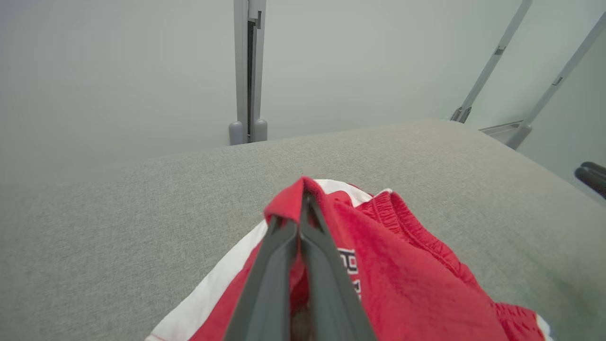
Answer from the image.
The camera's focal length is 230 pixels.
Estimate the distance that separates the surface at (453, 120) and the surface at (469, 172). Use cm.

91.7

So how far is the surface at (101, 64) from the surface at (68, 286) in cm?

46.9

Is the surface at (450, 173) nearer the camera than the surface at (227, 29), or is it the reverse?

surface at (450, 173)

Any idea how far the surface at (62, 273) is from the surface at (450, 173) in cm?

47.2

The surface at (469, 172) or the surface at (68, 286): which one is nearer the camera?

surface at (68, 286)

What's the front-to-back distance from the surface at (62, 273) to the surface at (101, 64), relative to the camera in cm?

26.3

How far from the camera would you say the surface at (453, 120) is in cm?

111.5

